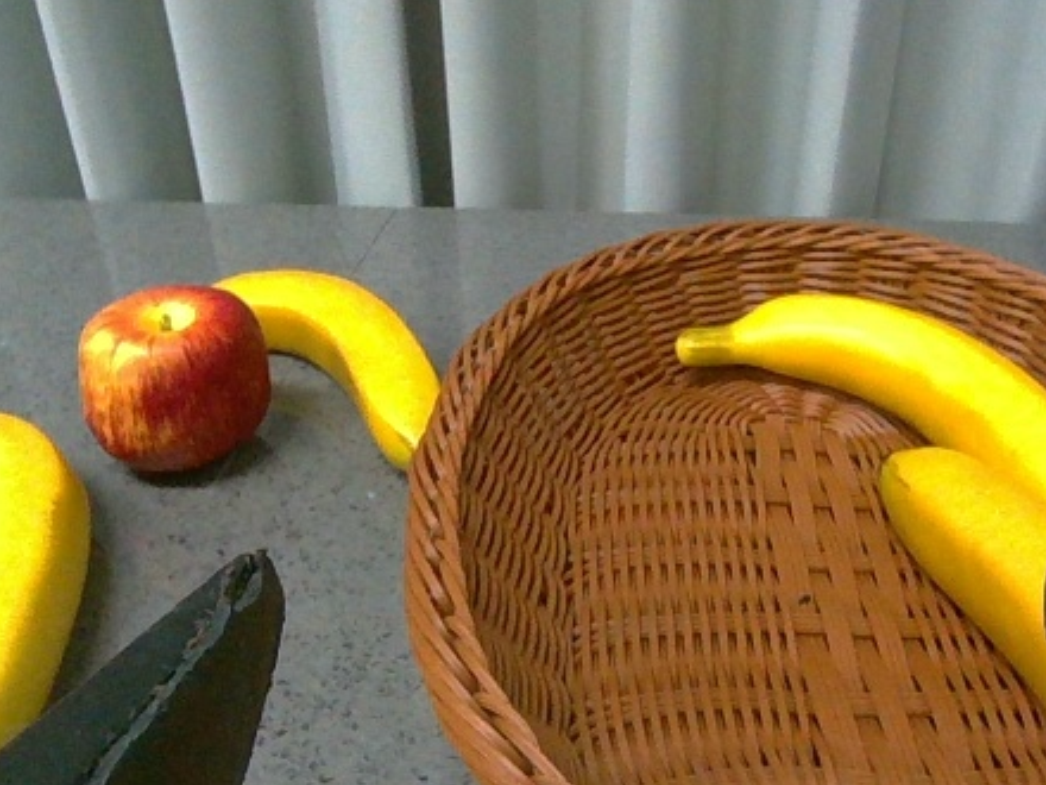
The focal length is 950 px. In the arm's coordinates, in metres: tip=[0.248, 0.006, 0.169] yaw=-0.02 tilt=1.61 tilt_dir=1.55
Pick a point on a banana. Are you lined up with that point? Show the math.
Banana: at (322, 317)
Spot straight below the gripper: below the picture
Error right in the picture ≈ -0.119 m
Error up in the picture ≈ 0.303 m
Picture right, in the arm's axes = (cos(yaw), sin(yaw)) = (cos(-0.02), sin(-0.02)) = (1.000, -0.020)
Picture up, in the arm's axes = (-sin(yaw), cos(yaw)) = (0.020, 1.000)
Move = error right × picture right + error up × picture up = -0.119 × (1.000, -0.020) + 0.303 × (0.020, 1.000) = (-0.113, 0.305) m
Target = tip + move = (0.248, 0.006) + (-0.113, 0.305) = (0.135, 0.311) m
Distance to move = √((-0.113)² + 0.305²) = 0.325 m
Lined up (within 0.02 m)? 0.325 ≥ 0.02, so no
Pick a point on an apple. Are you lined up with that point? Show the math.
Apple: at (172, 358)
Spot straight below the gripper: below the picture
Error right in the picture ≈ -0.156 m
Error up in the picture ≈ 0.232 m
Picture right, in the arm's axes = (cos(yaw), sin(yaw)) = (cos(-0.02), sin(-0.02)) = (1.000, -0.020)
Picture up, in the arm's axes = (-sin(yaw), cos(yaw)) = (0.020, 1.000)
Move = error right × picture right + error up × picture up = -0.156 × (1.000, -0.020) + 0.232 × (0.020, 1.000) = (-0.151, 0.235) m
Target = tip + move = (0.248, 0.006) + (-0.151, 0.235) = (0.097, 0.241) m
Distance to move = √((-0.151)² + 0.235²) = 0.279 m
Lined up (within 0.02 m)? 0.279 ≥ 0.02, so no
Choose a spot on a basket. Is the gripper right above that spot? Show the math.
Basket: at (702, 679)
Spot straight below the gripper: below the picture
Error right in the picture ≈ 0.029 m
Error up in the picture ≈ 0.124 m
Picture right, in the arm's axes = (cos(yaw), sin(yaw)) = (cos(-0.02), sin(-0.02)) = (1.000, -0.020)
Picture up, in the arm's axes = (-sin(yaw), cos(yaw)) = (0.020, 1.000)
Move = error right × picture right + error up × picture up = 0.029 × (1.000, -0.020) + 0.124 × (0.020, 1.000) = (0.031, 0.123) m
Target = tip + move = (0.248, 0.006) + (0.031, 0.123) = (0.279, 0.129) m
Distance to move = √(0.031² + 0.123²) = 0.127 m
Lined up (within 0.02 m)? 0.127 ≥ 0.02, so no
